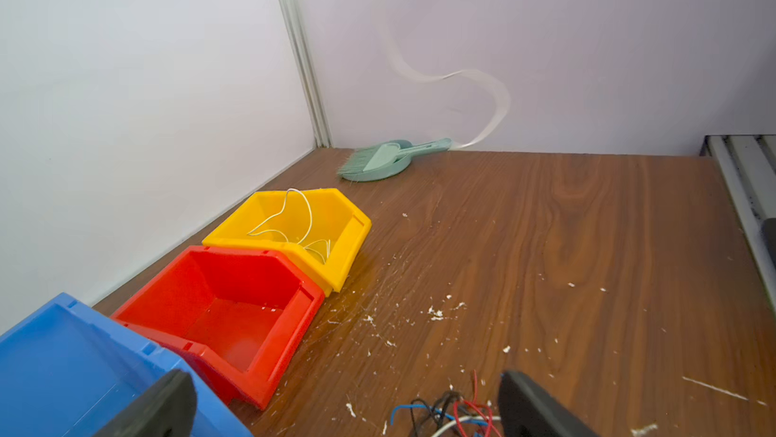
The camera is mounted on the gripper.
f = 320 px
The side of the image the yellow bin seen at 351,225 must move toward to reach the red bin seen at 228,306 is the left.
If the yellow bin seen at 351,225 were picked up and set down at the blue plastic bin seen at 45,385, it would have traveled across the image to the left.
